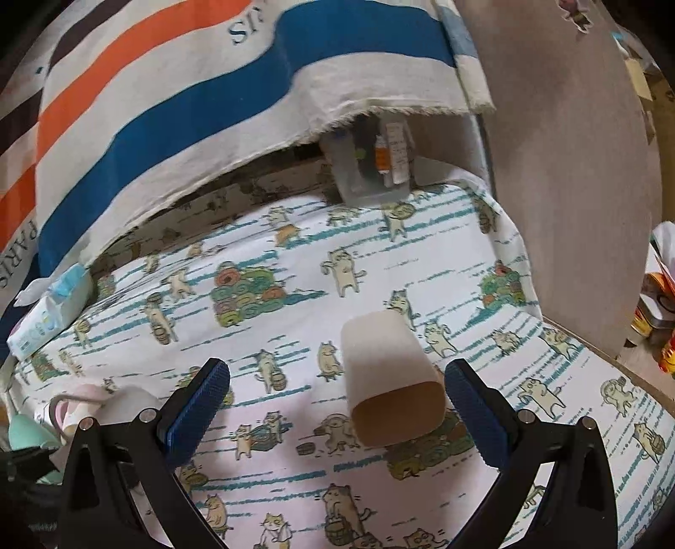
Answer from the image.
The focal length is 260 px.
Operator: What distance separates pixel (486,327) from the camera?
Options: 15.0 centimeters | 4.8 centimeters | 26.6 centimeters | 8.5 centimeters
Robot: 26.6 centimeters
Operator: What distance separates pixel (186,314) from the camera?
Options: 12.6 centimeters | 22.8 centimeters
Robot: 22.8 centimeters
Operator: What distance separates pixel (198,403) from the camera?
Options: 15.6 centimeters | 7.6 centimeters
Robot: 7.6 centimeters
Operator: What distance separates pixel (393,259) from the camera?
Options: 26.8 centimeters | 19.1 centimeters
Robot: 26.8 centimeters
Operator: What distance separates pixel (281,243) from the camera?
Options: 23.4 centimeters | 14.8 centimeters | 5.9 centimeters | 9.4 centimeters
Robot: 23.4 centimeters
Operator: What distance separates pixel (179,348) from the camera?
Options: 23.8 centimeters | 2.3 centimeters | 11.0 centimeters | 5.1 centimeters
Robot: 23.8 centimeters
